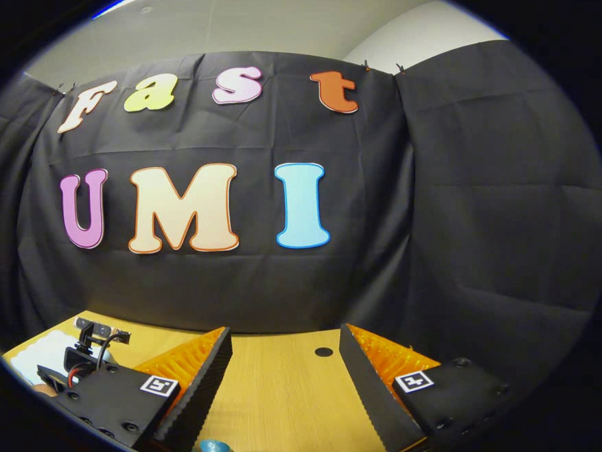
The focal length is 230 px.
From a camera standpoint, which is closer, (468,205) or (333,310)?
(468,205)

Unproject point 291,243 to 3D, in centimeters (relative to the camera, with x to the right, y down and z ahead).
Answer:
(-3.1, 6.4, 70.7)

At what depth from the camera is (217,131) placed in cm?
66.4

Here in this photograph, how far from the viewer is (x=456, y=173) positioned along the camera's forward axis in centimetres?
62.0

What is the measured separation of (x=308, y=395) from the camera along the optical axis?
1.290 ft

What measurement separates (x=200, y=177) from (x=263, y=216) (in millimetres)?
252

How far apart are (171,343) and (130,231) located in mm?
445

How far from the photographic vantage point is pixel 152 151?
593 mm

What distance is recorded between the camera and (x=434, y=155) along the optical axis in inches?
27.69

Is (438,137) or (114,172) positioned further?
(438,137)

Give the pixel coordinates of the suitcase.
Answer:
(42, 354)

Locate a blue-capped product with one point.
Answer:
(217,450)

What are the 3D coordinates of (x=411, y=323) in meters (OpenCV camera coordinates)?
(0.470, 0.451, 0.754)

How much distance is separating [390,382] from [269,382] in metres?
0.541

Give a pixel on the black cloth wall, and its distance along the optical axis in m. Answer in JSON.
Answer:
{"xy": [464, 220], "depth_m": 0.598}

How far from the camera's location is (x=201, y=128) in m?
0.649

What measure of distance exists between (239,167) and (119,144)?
1.648ft

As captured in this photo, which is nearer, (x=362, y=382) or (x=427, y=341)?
(x=362, y=382)

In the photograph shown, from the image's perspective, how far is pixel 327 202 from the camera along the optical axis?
74.2cm

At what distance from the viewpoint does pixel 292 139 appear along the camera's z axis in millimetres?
730
